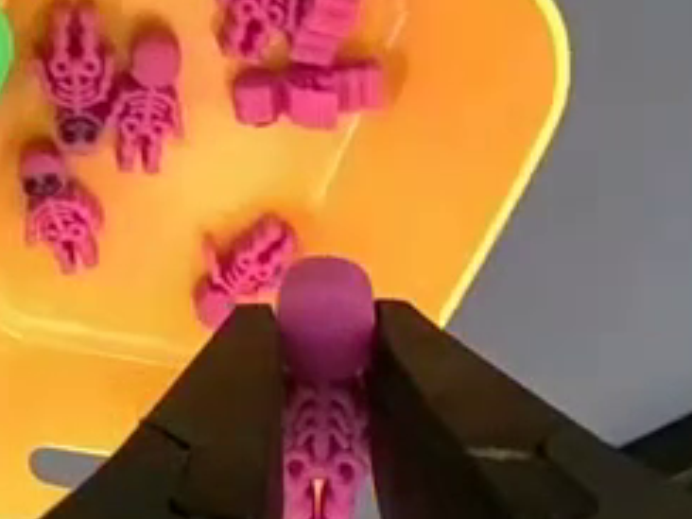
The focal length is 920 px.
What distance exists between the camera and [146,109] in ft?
0.673

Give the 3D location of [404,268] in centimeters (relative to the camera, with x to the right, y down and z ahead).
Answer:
(1.2, 0.2, 21.2)

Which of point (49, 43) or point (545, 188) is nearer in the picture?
point (49, 43)

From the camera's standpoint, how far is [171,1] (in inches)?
7.89

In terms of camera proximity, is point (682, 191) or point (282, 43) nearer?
point (282, 43)

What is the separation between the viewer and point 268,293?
25.1cm

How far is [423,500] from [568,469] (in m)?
0.018

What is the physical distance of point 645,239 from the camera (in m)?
0.280

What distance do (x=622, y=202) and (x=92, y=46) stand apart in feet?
0.507

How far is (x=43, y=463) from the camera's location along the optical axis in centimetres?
23.9

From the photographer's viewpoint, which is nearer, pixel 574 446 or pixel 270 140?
pixel 574 446

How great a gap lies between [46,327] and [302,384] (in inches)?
6.22

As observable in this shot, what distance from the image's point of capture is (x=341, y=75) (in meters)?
0.211

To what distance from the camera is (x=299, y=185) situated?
0.776 feet

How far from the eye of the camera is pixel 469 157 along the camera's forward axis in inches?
7.71

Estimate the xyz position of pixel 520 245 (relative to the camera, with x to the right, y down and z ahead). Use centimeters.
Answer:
(4.8, -0.4, 27.0)
